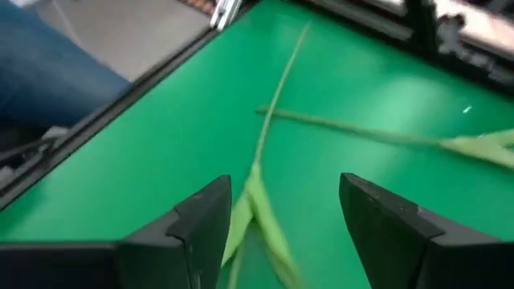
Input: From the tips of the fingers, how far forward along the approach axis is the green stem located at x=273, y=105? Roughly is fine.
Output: Approximately 18 cm.
